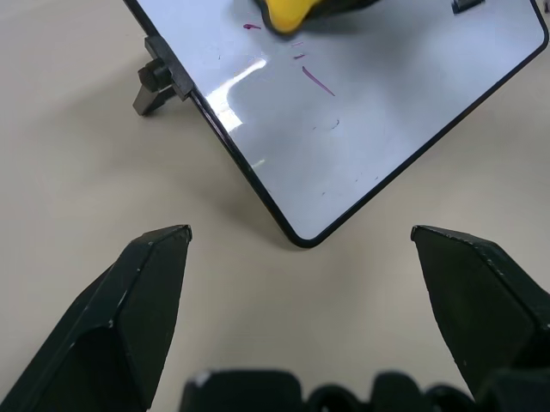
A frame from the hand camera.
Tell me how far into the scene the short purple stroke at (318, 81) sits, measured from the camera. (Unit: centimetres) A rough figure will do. 19 cm
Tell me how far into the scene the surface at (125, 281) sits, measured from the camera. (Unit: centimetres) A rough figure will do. 6 cm
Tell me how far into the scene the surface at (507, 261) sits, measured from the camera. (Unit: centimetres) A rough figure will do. 7 cm
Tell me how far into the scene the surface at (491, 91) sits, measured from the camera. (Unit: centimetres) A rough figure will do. 26 cm
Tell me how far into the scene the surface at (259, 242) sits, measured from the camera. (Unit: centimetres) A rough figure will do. 19 cm
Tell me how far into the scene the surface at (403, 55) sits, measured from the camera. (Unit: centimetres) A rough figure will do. 22 cm
